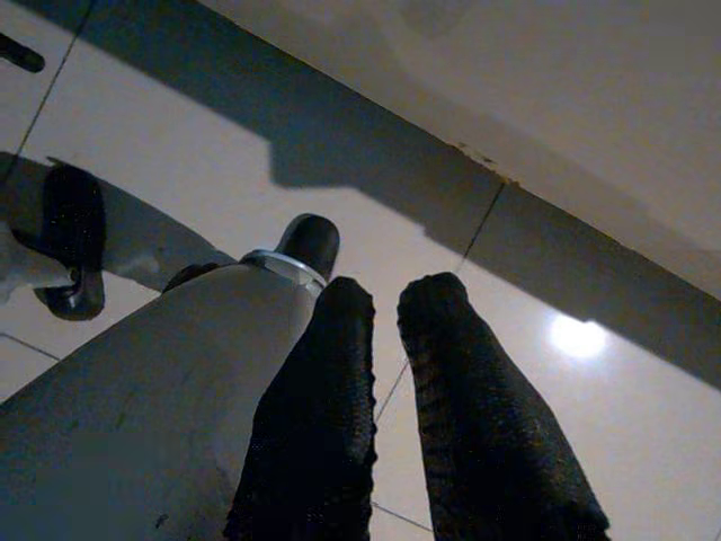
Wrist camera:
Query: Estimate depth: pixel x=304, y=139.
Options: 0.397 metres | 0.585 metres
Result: 0.585 metres
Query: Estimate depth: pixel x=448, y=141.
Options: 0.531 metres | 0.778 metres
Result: 0.531 metres
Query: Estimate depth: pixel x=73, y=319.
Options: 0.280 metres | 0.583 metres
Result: 0.583 metres
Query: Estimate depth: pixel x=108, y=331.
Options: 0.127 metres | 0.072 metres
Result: 0.127 metres
